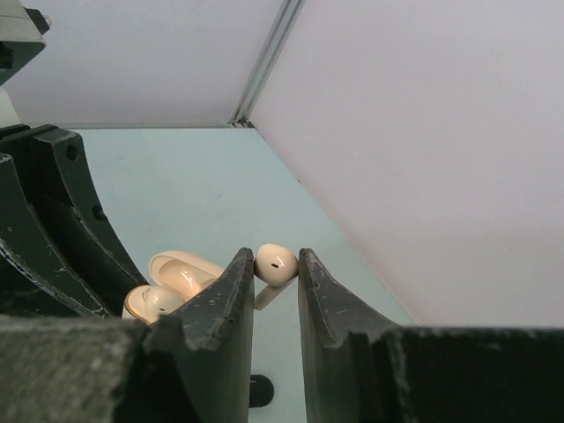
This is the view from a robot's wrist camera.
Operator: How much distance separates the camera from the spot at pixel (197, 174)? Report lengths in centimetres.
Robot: 75 cm
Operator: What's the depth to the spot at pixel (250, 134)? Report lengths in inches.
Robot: 37 in
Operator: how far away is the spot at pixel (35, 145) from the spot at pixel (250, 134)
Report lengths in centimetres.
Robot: 80 cm
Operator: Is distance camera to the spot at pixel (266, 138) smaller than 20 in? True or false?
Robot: false
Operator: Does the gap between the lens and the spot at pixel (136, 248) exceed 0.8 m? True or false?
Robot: false
